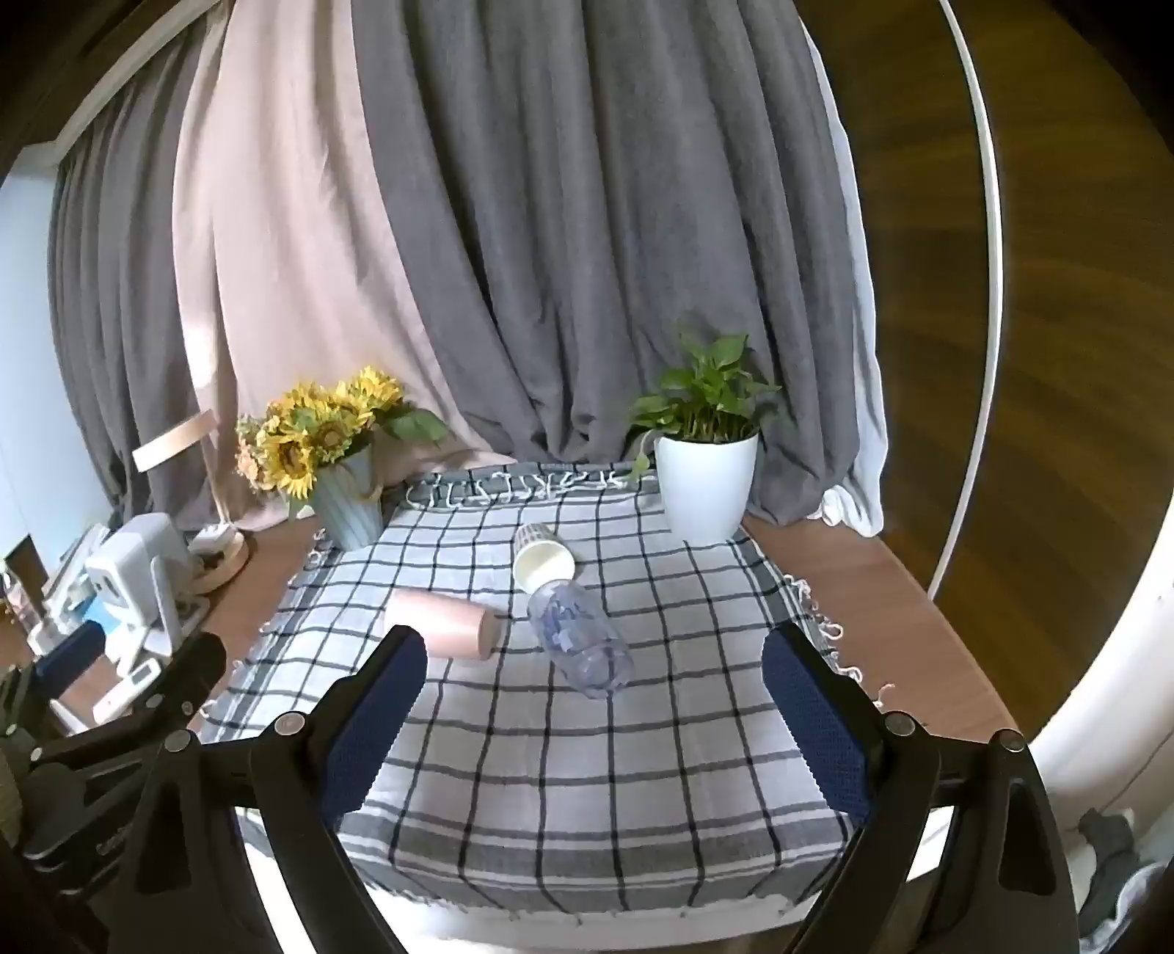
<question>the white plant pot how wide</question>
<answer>5 in</answer>
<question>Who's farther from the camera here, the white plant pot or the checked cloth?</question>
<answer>the white plant pot</answer>
